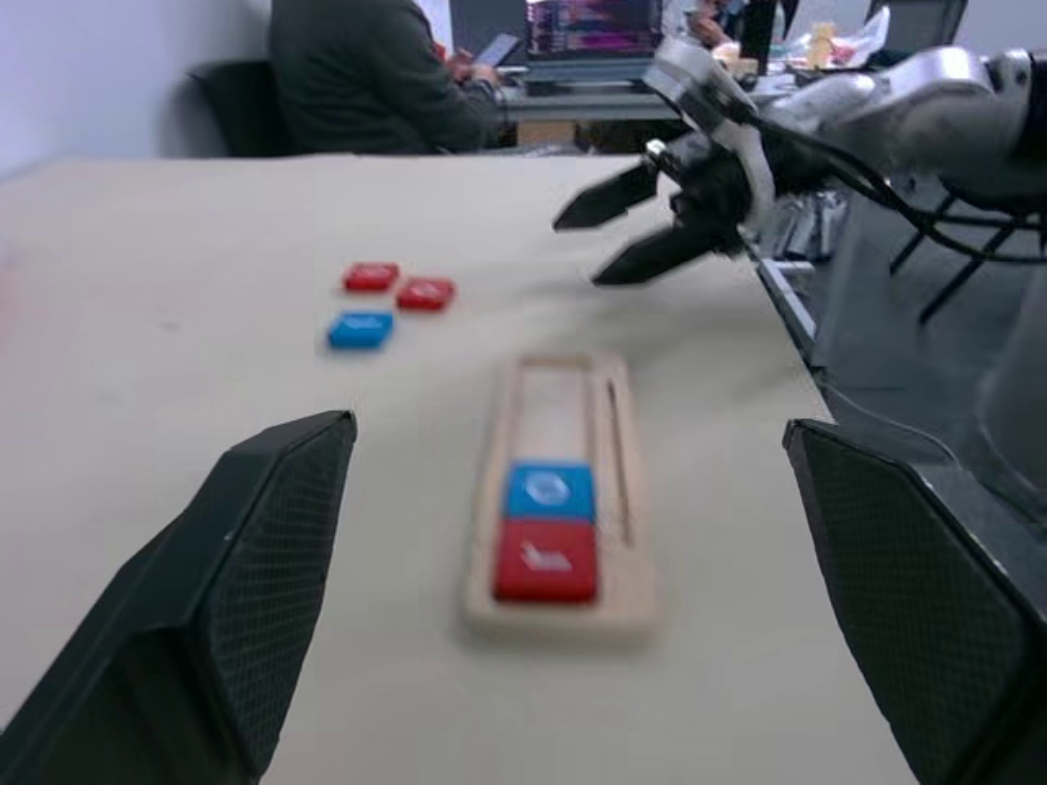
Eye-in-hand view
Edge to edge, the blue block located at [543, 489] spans 1.2 in.
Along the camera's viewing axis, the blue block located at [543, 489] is 9.2 in out.
